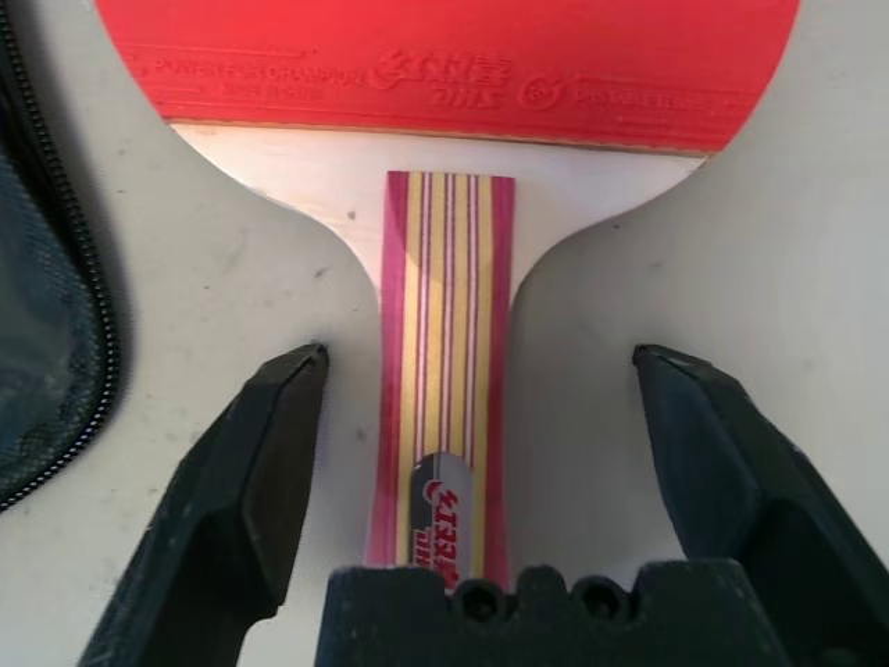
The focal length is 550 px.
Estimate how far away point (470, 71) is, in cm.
9.8
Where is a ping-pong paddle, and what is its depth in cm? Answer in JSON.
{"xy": [653, 82], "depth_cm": 9.8}
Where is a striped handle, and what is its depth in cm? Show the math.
Pixel: (449, 221)
Edge pixels: (384, 379), (502, 381)
Span in the image = √((502 - 384)² + (381 - 379)²) = 118 px
Actual span ≈ 2.2 cm
Depth = focal length × actual span / span in the image = 550 × 2.2 / 118 = 10.3 cm
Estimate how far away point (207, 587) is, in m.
0.068
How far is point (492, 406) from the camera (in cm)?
10.4
